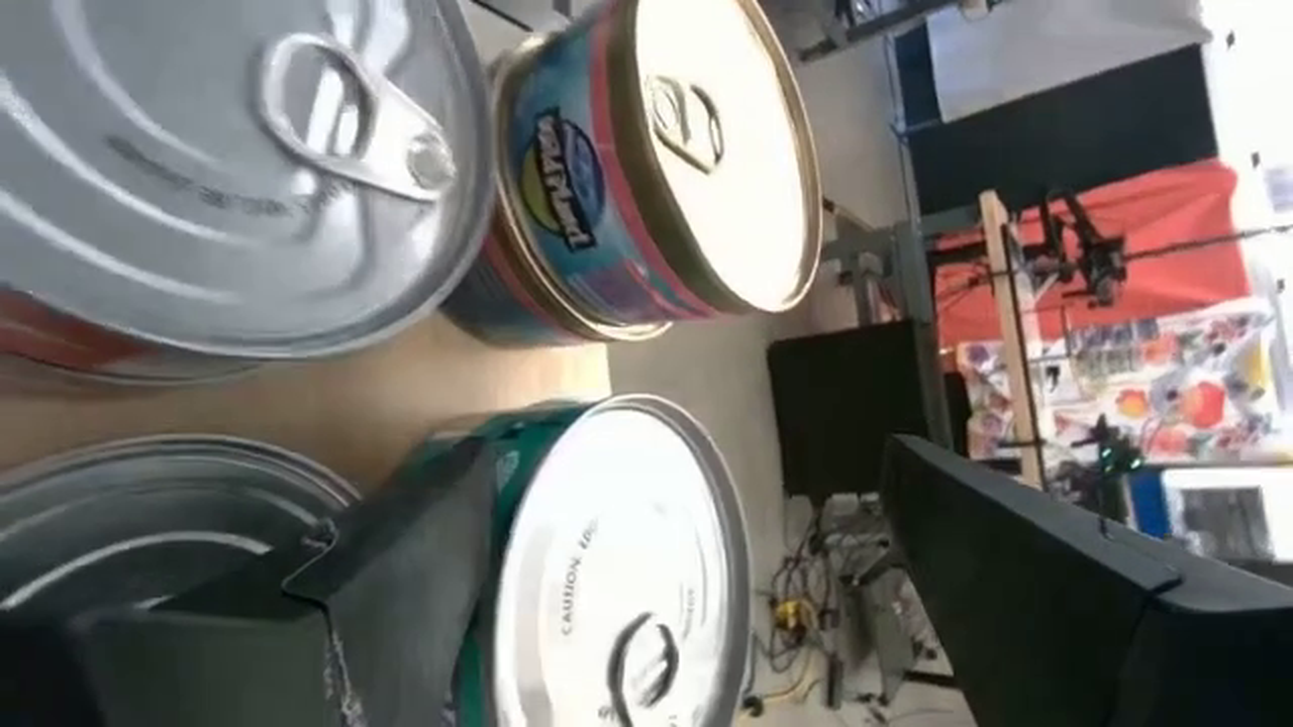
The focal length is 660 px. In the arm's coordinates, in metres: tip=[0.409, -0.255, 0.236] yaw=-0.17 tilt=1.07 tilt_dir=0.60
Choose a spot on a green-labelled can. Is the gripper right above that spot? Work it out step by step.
Green-labelled can: at (607, 586)
Spot straight below the gripper: (564, 483)
Offset right in the image ≈ 0.045 m
Offset up in the image ≈ -0.021 m
Image right, in the arm's axes = (cos(yaw), sin(yaw)) = (cos(-0.17), sin(-0.17)) = (0.986, -0.169)
Image up, in the arm's axes = (-sin(yaw), cos(yaw)) = (0.169, 0.986)
Move = offset right × image right + offset up × image up = 0.045 × (0.986, -0.169) + (-0.021) × (0.169, 0.986) = (0.041, -0.028) m
Target = tip + move = (0.409, -0.255) + (0.041, -0.028) = (0.450, -0.283) m
Length of the move = √(0.041² + (-0.028)²) = 0.050 m
Lined up (within 0.02 m)? 0.050 ≥ 0.02, so no
